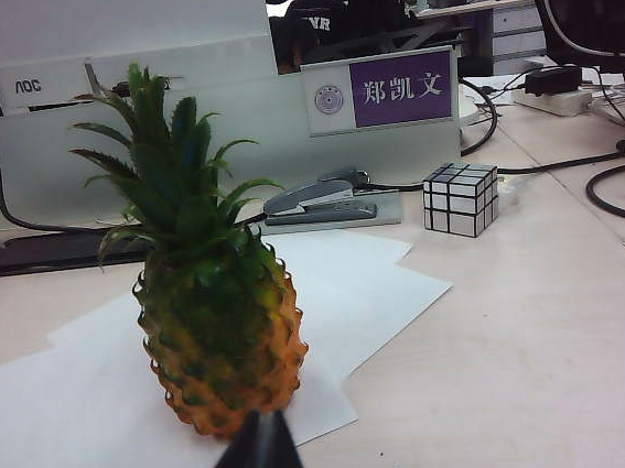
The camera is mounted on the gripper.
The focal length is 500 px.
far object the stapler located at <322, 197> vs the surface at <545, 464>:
the stapler located at <322, 197>
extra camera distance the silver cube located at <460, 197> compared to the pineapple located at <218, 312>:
22cm
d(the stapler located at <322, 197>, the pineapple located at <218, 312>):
33cm
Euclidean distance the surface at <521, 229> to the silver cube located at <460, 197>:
7cm
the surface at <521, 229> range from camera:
51cm
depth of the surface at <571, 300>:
39cm
